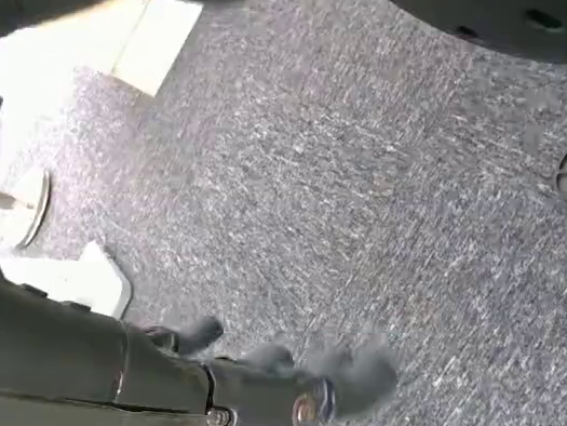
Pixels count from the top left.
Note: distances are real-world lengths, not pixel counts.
line length the point at (185, 318) to the point at (274, 335) ... 23.7cm
line length the point at (261, 2) to the point at (328, 345) ... 71.2cm
range offset the point at (185, 318) behind the point at (274, 335) ... 15.4cm
the point at (328, 345) camera distance ... 68.7cm
the point at (261, 2) z-depth ... 99.0cm
